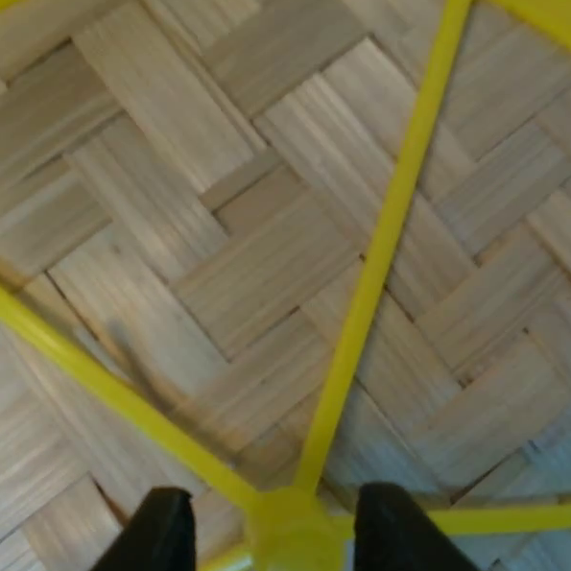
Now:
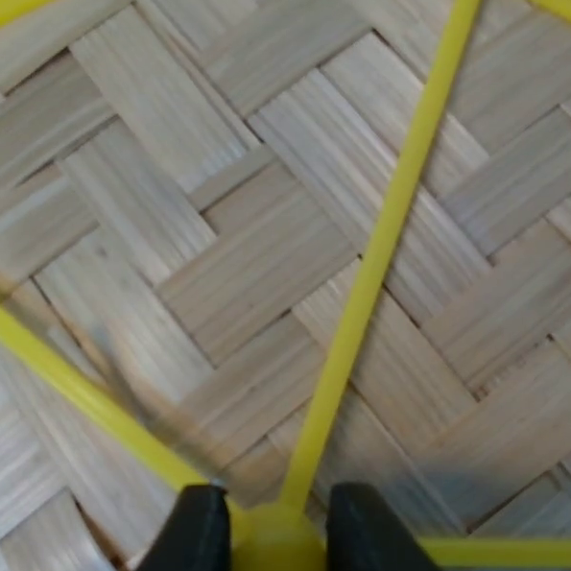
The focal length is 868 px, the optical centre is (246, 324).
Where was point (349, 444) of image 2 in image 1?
moved
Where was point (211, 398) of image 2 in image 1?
moved
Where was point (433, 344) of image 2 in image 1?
moved
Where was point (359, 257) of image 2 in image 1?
moved
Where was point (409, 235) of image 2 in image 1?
moved
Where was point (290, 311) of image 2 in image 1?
moved
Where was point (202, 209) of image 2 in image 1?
moved
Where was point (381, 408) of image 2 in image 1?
moved
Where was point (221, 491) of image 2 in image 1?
on the gripper
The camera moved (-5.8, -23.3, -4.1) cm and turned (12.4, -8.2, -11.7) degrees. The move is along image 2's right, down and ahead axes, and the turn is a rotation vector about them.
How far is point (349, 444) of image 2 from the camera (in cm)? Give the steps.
Same point in image 1: it moved, so can't triangulate
Depth by eye ≈ 13.5 cm
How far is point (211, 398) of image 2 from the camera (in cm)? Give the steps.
Same point in image 1: it moved, so can't triangulate
Depth by eye ≈ 12.9 cm
